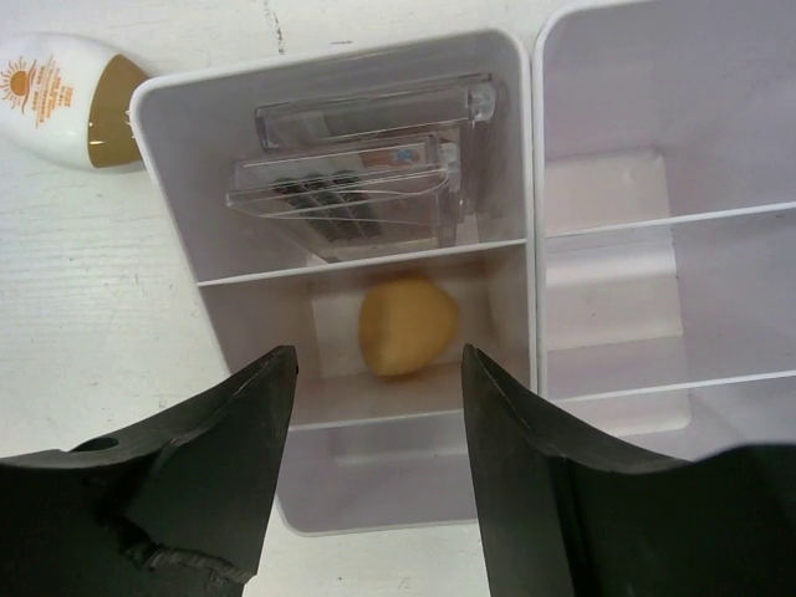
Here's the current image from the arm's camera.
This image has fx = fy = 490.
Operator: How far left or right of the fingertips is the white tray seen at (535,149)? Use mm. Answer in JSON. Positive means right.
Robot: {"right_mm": 39}
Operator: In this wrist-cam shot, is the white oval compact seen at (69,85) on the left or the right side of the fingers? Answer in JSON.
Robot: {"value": "left"}
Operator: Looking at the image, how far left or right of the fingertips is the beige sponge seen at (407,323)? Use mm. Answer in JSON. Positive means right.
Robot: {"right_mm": 10}
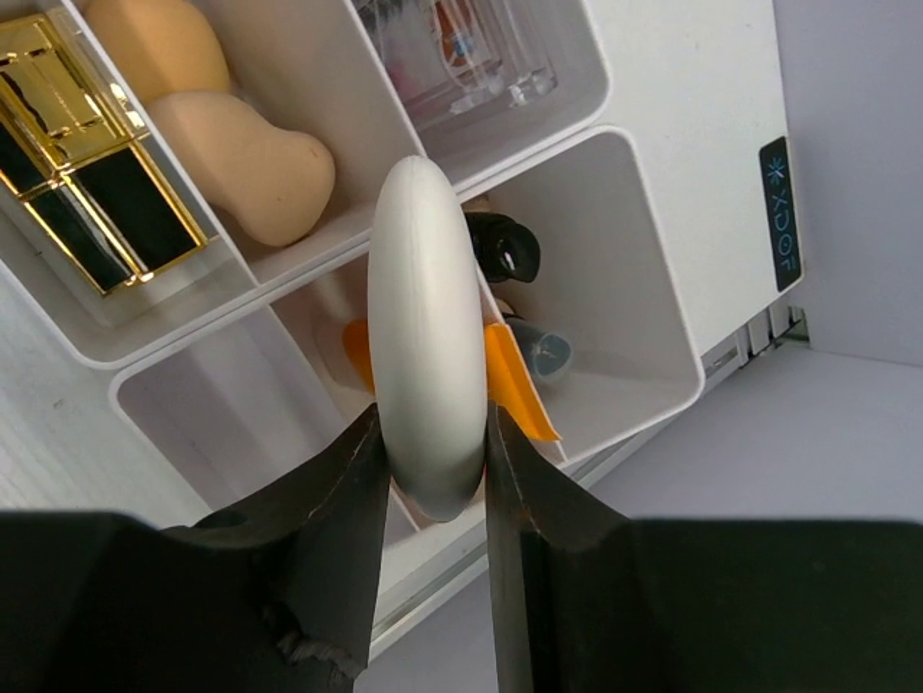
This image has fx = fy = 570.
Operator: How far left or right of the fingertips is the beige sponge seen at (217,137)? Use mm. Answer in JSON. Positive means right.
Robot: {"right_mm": -65}
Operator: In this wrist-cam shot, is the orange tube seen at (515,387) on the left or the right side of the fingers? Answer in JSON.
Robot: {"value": "right"}
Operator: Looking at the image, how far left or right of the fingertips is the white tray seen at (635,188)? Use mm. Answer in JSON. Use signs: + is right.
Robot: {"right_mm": 54}
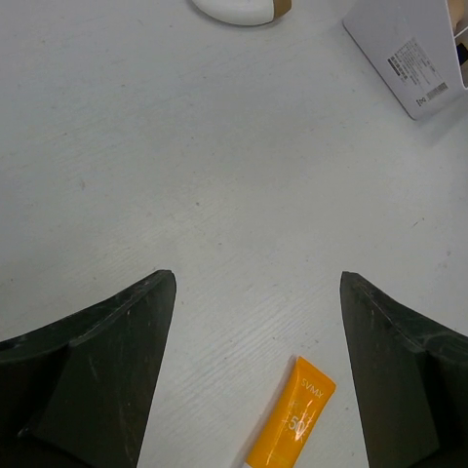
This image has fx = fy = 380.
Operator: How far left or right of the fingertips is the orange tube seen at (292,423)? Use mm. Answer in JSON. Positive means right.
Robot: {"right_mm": 23}
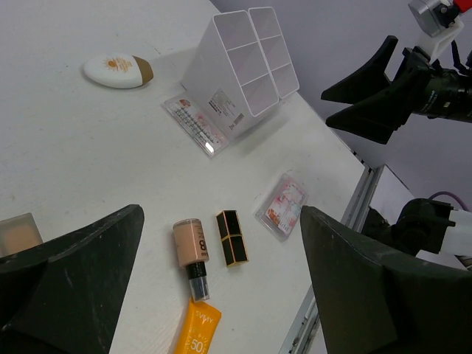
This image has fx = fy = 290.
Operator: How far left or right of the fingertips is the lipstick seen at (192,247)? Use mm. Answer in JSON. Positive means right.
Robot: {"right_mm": -41}
